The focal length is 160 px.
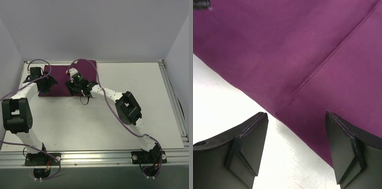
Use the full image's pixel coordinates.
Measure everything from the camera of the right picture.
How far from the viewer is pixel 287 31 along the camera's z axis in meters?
0.19

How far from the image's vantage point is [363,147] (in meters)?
0.07

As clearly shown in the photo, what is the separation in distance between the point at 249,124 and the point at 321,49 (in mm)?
124

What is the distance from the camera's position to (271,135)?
206mm

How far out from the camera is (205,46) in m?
0.21

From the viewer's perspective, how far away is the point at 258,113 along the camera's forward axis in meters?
0.14

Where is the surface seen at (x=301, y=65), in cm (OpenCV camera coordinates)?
(1.6, -3.4, 18.2)

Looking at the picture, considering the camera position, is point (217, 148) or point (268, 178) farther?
point (268, 178)

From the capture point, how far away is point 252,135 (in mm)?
107

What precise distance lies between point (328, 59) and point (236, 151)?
0.14 metres

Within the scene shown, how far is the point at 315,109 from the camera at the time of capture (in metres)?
0.17

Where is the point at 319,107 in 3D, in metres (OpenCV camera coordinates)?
(0.035, 0.014, 0.168)

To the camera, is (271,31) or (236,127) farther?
(271,31)

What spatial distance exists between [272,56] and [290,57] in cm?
2.3

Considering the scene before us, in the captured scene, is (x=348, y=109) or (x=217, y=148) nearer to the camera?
(x=217, y=148)

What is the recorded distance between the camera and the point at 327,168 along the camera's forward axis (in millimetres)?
199

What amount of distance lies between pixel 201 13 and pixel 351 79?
0.690 feet
